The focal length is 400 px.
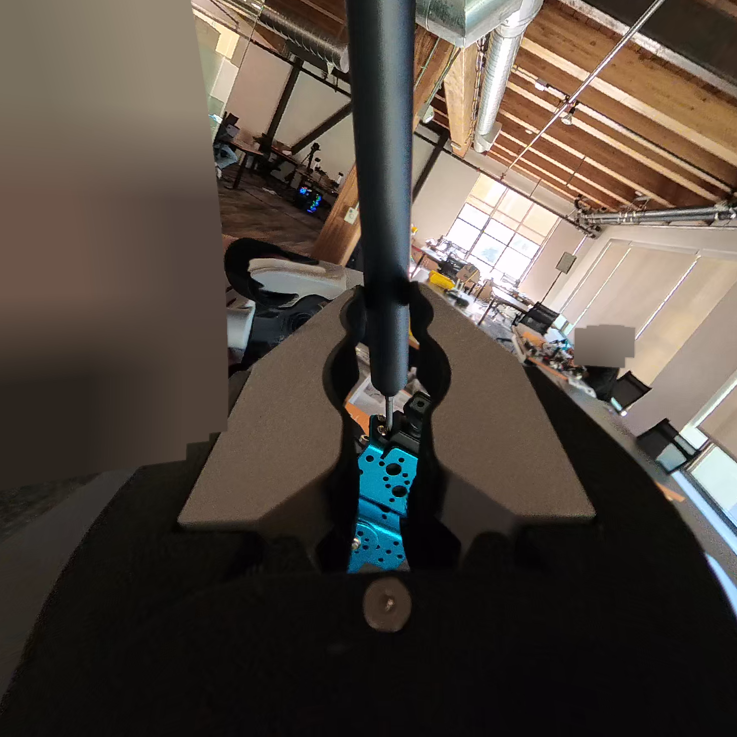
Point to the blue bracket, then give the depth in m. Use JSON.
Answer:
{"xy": [381, 498], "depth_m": 0.216}

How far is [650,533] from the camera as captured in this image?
0.062 metres

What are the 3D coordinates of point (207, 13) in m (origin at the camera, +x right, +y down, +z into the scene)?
(-1.200, -2.681, 2.820)

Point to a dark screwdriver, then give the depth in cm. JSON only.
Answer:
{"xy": [381, 103], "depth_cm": 9.2}

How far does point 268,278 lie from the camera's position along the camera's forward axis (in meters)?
0.212

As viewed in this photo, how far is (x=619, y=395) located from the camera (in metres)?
4.095

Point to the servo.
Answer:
(415,420)

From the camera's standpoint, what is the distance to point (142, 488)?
2.91 inches

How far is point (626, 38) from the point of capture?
210.2 cm

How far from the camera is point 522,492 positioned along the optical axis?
0.069 meters

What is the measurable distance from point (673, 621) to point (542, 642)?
0.019 m

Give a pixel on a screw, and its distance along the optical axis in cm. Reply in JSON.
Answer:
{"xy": [383, 429], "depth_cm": 20.9}

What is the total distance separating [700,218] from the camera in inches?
178.60

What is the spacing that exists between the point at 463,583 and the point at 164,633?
37 mm

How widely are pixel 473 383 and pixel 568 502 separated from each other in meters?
0.031

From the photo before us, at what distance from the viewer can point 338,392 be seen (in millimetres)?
101

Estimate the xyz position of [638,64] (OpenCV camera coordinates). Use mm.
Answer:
(2405, -2709, 3137)
